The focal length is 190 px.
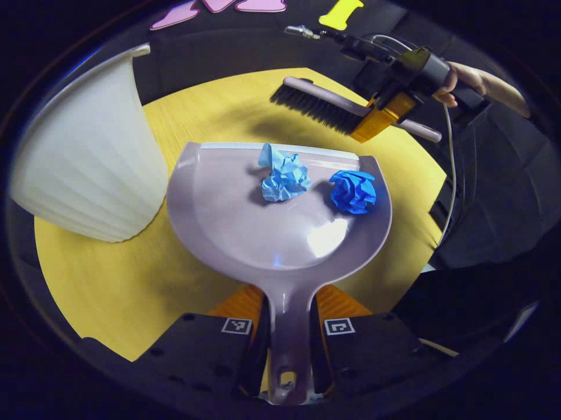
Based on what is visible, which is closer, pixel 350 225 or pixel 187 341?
pixel 187 341

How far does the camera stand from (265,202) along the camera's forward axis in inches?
5.79

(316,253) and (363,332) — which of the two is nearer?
(363,332)

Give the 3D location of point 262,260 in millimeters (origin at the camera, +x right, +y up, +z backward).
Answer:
(-14, -43, -136)

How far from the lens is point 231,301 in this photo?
96 mm

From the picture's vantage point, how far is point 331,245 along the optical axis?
14.4 centimetres

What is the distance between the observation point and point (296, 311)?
96mm

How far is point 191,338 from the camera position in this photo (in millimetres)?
54

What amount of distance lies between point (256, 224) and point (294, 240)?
0.03 meters

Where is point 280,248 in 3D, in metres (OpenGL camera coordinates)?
(0.000, -0.033, -0.140)

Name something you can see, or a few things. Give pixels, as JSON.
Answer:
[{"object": "dustpan", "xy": [276, 221]}]

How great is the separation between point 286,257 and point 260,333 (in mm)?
74

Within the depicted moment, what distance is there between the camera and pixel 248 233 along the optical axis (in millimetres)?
140

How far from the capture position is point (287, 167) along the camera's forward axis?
14.5 cm

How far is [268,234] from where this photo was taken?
0.466ft

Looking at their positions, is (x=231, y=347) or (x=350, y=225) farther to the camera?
(x=350, y=225)

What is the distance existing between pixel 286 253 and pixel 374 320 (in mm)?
86

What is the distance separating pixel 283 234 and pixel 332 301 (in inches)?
2.69
